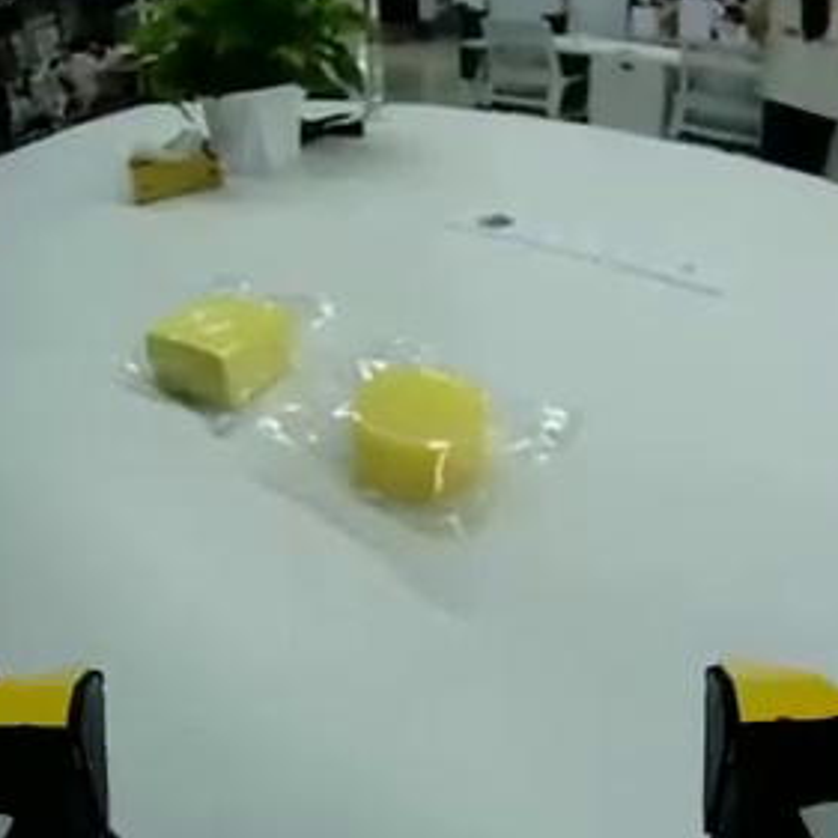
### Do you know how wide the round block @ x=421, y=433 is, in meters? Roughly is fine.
0.07 meters

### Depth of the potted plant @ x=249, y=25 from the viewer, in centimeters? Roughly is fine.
73 centimeters

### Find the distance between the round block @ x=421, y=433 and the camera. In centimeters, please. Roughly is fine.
31 centimeters

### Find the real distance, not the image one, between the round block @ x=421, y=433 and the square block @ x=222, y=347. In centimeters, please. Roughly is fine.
15 centimeters

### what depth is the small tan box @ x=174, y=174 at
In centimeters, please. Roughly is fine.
80 centimeters

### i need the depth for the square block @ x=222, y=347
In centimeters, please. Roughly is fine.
38 centimeters

